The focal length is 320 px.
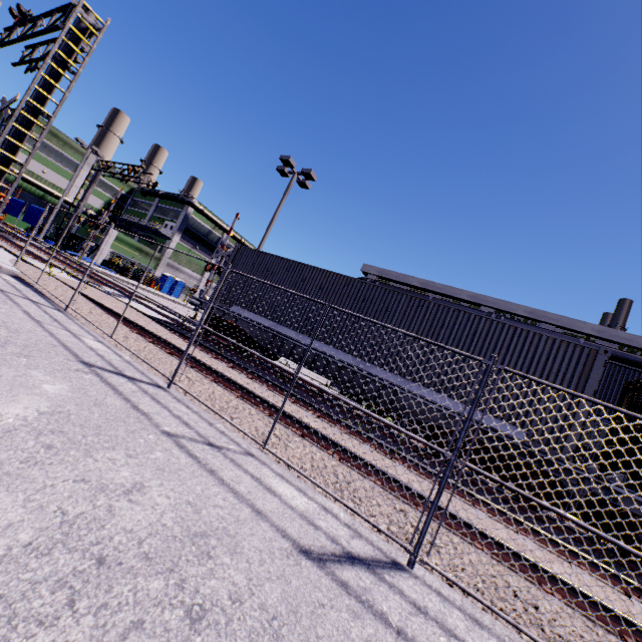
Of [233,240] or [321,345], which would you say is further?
[233,240]

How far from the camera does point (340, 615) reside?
7.12 feet

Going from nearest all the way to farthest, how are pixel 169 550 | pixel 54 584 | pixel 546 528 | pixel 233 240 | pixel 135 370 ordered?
pixel 54 584
pixel 169 550
pixel 135 370
pixel 546 528
pixel 233 240

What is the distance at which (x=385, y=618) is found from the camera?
2.33 metres

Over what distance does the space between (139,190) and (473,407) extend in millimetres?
67178

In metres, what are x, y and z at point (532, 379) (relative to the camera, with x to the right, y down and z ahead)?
(2.07, 0.57, 3.14)

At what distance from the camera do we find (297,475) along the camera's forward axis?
399 cm

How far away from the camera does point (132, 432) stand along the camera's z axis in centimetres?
333

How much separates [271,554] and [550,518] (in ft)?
24.5

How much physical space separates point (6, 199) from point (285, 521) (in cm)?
1403

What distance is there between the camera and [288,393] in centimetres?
422

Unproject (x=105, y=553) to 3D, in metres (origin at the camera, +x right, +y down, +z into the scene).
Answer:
(-1.29, 1.39, 1.92)

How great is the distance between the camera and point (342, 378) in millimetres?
9664

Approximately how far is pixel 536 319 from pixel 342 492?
2456 centimetres

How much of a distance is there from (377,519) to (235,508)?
5.82 ft

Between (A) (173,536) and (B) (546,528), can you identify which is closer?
(A) (173,536)

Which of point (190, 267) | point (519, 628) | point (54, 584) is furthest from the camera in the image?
point (190, 267)

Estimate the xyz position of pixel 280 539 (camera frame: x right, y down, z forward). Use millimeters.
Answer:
(-340, 1828, 2689)

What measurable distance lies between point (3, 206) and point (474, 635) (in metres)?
15.7

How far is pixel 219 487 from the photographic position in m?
3.05

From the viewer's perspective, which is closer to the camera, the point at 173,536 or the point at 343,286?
the point at 173,536

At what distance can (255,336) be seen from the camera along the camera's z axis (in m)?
11.5

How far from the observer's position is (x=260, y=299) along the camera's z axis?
473 inches
